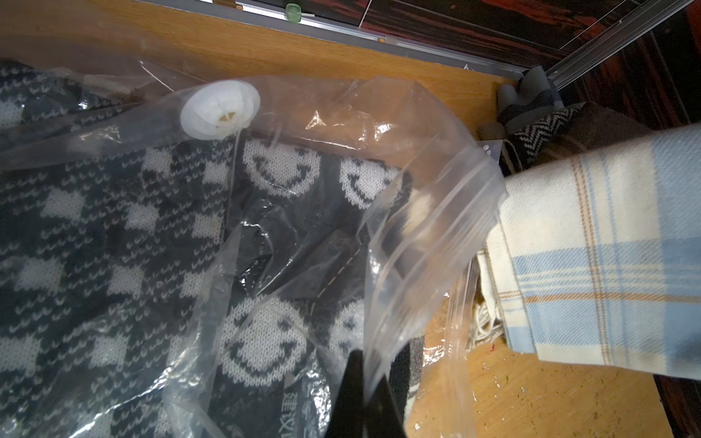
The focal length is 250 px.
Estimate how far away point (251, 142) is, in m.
0.20
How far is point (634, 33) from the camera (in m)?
0.46
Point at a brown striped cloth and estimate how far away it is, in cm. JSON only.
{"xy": [590, 268], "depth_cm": 24.5}
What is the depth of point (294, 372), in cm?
18.6
